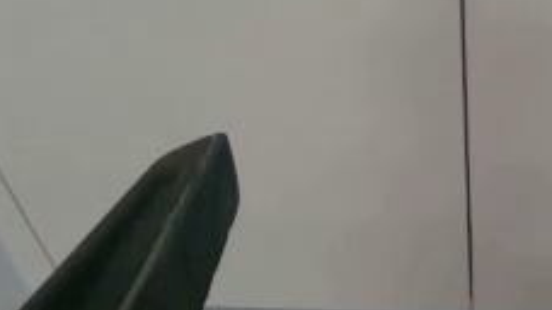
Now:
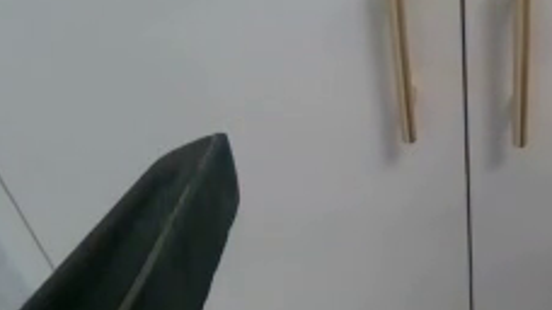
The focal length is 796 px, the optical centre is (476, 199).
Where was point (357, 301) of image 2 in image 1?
[327, 136]
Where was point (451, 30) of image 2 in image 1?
out of view
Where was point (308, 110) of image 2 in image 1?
out of view
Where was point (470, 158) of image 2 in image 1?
out of view
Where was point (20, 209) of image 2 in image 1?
out of view
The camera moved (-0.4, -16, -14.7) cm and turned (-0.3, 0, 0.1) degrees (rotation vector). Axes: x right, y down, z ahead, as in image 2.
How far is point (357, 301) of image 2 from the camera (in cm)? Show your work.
Match in image 1: (327, 136)
Lens distortion: small
With the camera's turn undone = (327, 136) rotated by (0.3, 0, -0.1) degrees = (327, 132)
Shift in y = 132 - 301 = -169 px
Pixels from centre = 132 - 199 = -67 px
Depth = (focal length × move down - pixels from centre × move ahead) / shift = (796 × (-16) - (-67) × (-14.7)) / (-169) = (-12736 - 984.9) / (-169) = -13720.9 / (-169) = 81.2 cm
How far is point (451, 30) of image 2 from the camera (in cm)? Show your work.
Match in image 1: out of view, so can't triangulate
Estimated depth ≈ 57.1 cm
